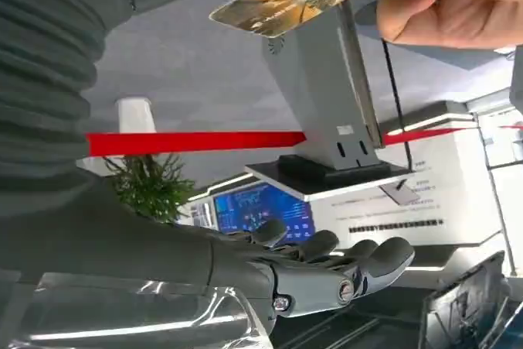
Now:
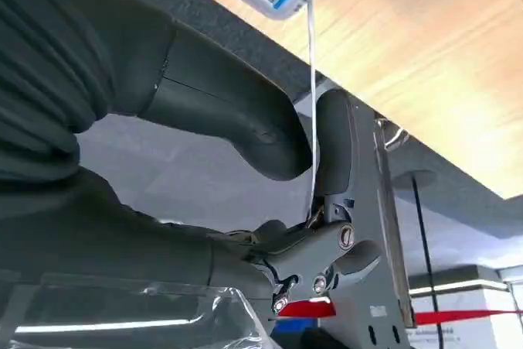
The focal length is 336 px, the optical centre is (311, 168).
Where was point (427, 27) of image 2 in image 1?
out of view
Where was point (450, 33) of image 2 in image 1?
out of view
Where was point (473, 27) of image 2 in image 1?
out of view
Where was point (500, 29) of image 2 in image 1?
out of view
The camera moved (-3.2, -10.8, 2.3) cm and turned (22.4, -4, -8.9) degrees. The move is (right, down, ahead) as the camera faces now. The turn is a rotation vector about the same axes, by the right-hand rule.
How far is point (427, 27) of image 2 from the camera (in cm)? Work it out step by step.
Same point in image 1: out of view, so can't triangulate
Depth ≈ 22.6 cm
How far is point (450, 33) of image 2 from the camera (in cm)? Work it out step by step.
Same point in image 1: out of view, so can't triangulate
Depth ≈ 23.2 cm
